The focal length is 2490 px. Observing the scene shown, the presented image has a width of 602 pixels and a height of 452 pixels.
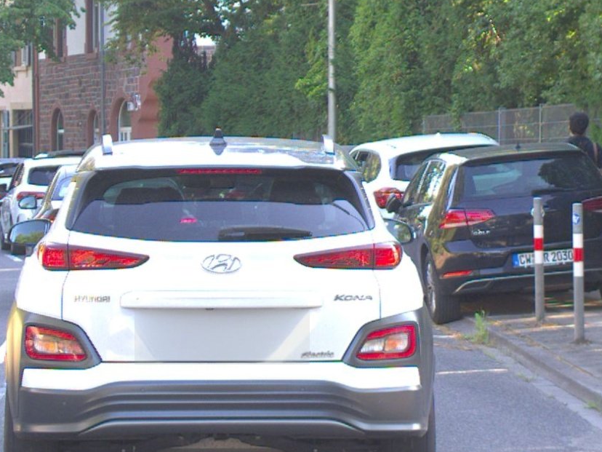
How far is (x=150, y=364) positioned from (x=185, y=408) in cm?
22

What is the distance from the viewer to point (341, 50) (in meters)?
46.9

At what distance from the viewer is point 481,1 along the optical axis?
36228 mm

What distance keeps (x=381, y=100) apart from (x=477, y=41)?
7473 mm

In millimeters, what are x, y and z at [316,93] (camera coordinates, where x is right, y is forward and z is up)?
(316, 50824, 2685)

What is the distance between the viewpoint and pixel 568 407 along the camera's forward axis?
15.0m

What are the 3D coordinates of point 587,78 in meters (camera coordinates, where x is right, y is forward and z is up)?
(3.63, 31.65, 1.85)

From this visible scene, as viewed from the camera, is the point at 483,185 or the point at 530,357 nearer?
the point at 530,357

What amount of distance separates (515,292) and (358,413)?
11280mm

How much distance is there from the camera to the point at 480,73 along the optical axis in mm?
35694

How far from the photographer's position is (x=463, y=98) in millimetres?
39202

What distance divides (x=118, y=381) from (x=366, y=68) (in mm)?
35608

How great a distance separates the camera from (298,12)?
56.3m

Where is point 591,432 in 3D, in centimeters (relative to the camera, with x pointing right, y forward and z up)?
(158, 1359, -111)

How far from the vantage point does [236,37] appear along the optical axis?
6182cm

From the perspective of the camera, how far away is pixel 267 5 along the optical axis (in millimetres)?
60044

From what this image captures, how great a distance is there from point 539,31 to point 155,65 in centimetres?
3980

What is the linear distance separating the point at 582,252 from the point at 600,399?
17.7ft

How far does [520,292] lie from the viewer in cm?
2076

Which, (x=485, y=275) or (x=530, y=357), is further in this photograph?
(x=485, y=275)
